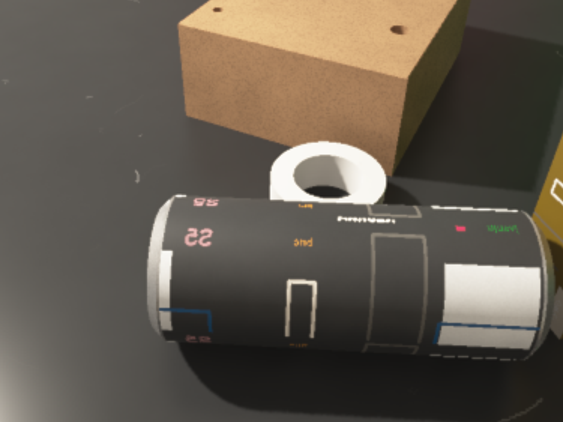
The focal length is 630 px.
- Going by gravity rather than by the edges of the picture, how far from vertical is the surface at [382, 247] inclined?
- About 70 deg.
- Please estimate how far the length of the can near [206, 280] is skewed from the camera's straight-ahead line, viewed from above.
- About 89 deg.
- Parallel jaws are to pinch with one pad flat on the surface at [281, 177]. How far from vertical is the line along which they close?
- About 1 deg.
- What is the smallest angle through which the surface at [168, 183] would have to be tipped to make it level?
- About 0 deg.
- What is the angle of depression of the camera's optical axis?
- About 42 deg.
